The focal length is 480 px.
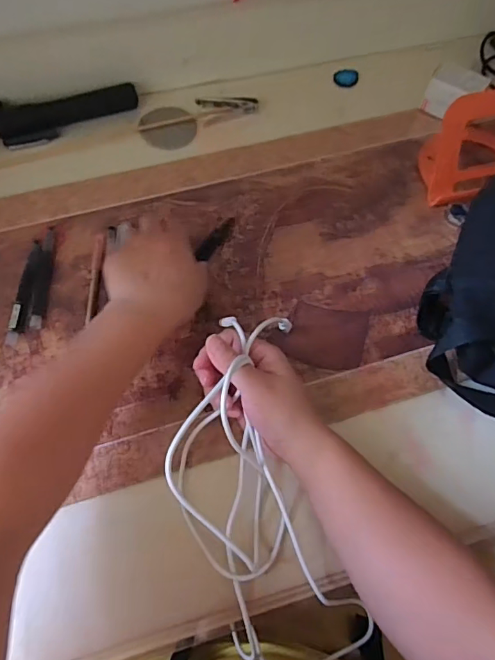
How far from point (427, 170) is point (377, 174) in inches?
2.20

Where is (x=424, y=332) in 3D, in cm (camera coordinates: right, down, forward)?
(17.0, 0.3, 46.1)

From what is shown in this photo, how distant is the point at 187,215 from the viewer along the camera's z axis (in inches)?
20.64

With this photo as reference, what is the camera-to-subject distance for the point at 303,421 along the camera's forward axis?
0.365 m

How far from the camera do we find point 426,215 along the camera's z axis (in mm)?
531

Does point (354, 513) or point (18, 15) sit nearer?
point (354, 513)

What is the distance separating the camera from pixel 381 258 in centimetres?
50.7

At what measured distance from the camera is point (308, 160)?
1.886 ft

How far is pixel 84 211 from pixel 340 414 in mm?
345

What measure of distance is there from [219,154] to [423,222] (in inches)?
9.70

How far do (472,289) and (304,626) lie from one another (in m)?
0.419

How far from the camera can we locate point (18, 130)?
1.833ft

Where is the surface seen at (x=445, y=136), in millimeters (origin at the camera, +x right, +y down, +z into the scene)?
(207, -202, 510)

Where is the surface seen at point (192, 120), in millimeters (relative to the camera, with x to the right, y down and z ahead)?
(-66, -252, 589)

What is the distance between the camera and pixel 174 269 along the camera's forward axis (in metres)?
0.417

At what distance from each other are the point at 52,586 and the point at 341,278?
1.240 feet

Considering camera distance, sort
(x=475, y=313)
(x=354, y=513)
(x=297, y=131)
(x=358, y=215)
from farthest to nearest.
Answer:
(x=297, y=131) → (x=358, y=215) → (x=475, y=313) → (x=354, y=513)

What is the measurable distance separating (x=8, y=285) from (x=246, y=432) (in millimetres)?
292

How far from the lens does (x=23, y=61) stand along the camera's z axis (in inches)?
22.15

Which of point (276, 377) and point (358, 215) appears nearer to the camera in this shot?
point (276, 377)

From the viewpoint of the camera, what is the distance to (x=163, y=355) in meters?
0.453

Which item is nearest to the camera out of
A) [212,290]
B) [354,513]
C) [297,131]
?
[354,513]

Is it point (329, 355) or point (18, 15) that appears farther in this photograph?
point (18, 15)
